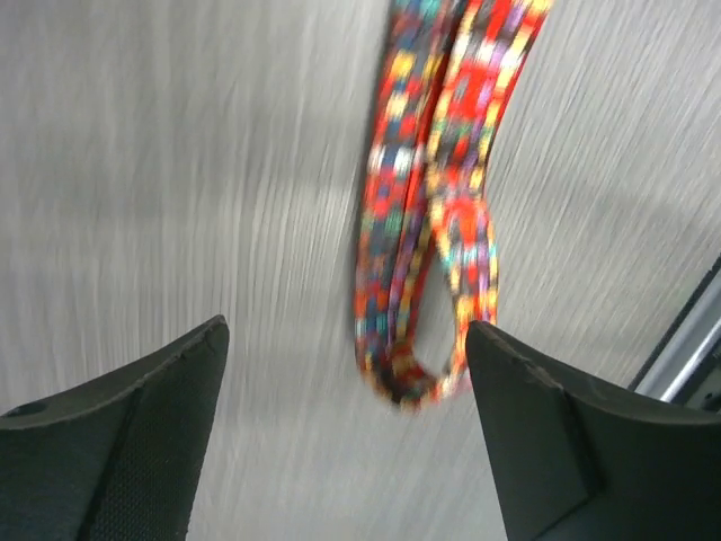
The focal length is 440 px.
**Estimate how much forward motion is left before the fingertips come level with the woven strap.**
Looks like 0.094 meters.

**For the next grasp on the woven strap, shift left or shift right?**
For the woven strap, it's right.

